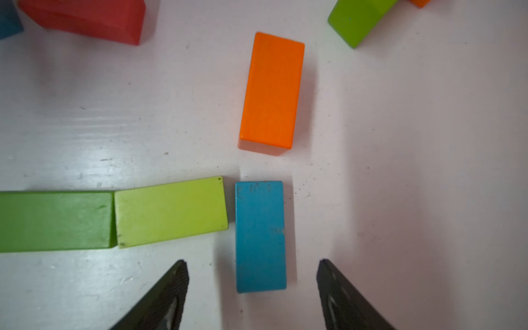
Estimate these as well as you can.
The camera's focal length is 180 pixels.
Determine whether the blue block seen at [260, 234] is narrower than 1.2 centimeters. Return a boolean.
False

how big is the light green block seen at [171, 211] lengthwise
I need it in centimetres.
6.0 centimeters.

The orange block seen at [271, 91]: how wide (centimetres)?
2.9 centimeters.

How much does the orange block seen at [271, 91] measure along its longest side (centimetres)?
5.8 centimeters.

